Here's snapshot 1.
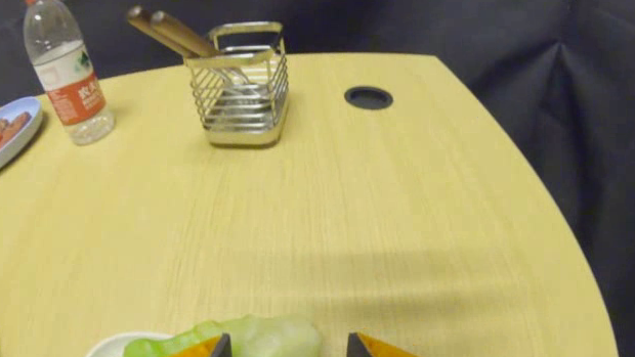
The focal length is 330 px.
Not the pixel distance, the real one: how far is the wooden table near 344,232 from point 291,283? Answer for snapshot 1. 58 millimetres
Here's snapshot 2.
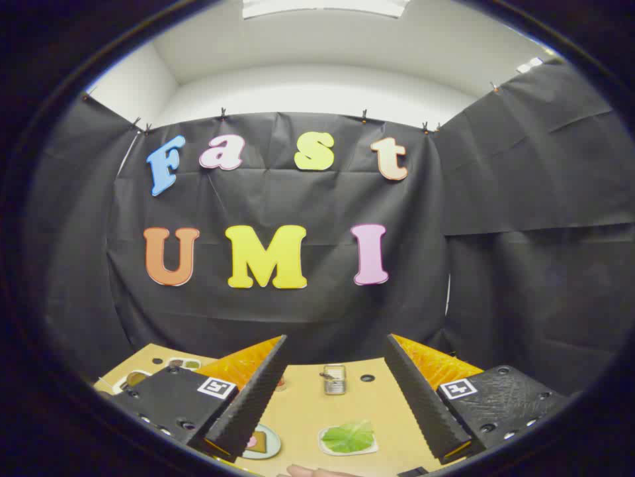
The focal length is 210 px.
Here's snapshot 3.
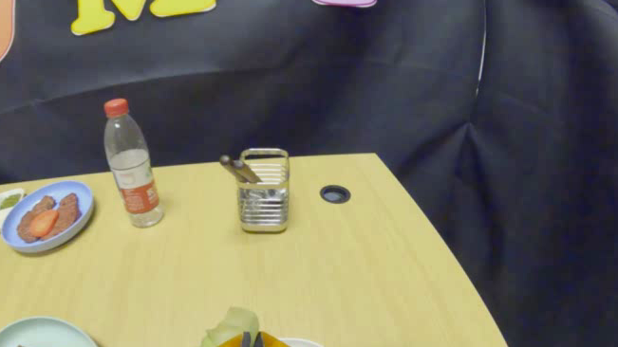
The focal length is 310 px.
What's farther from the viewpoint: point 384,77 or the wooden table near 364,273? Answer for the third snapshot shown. Point 384,77
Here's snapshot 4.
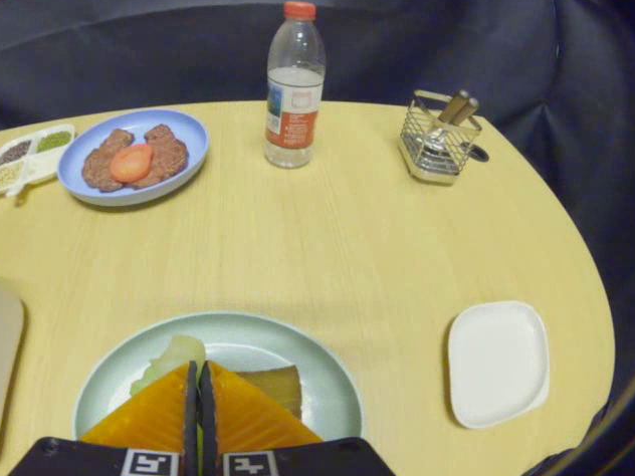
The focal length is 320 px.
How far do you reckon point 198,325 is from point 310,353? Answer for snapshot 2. 554 millimetres
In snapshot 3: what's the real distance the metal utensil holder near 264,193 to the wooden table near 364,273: 197 millimetres
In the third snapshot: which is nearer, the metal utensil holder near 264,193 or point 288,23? The metal utensil holder near 264,193
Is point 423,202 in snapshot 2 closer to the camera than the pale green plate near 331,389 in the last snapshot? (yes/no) No
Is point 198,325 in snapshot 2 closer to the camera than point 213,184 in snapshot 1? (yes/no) No
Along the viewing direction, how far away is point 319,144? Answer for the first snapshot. 305 millimetres
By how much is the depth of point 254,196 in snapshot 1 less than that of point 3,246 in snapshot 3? 68 millimetres
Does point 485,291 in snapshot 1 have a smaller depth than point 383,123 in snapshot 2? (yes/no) Yes
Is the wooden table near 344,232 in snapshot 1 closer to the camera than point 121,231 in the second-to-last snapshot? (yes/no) Yes
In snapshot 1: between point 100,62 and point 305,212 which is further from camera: Point 100,62
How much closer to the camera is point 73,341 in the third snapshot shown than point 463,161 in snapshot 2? 583 millimetres
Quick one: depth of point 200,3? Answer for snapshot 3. 556 millimetres
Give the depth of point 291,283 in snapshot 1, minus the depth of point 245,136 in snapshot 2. -762 millimetres
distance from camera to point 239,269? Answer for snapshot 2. 890 millimetres
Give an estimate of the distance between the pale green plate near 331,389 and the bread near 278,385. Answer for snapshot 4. 41 millimetres
